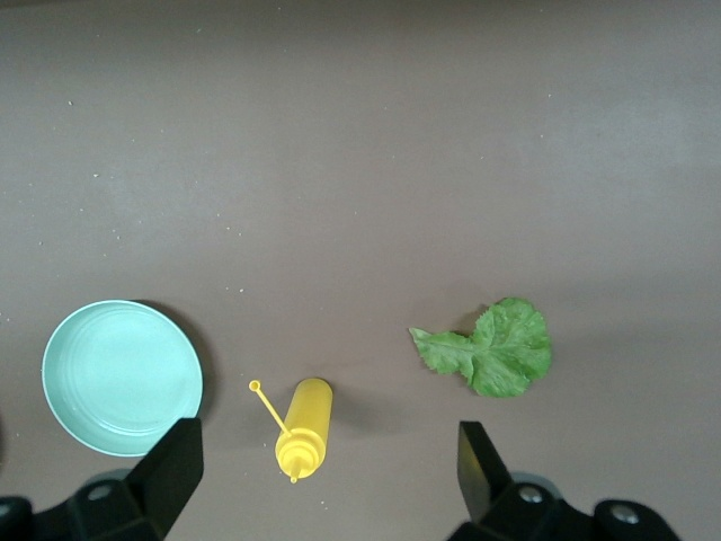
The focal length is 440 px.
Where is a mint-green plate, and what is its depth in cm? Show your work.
Pixel: (121, 366)
Edge pixels: (58, 421), (179, 329)
Span in pixels = √((179 − 58)² + (421 − 329)²) = 152 px
Physical span ≈ 19.4 cm
Depth = focal length × physical span / span in pixels = 440 × 19.4 / 152 = 56.2 cm
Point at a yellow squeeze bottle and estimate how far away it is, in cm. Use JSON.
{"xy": [301, 442], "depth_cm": 40.0}
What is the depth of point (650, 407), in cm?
53.4
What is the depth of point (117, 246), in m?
0.53
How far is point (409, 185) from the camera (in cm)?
51.2
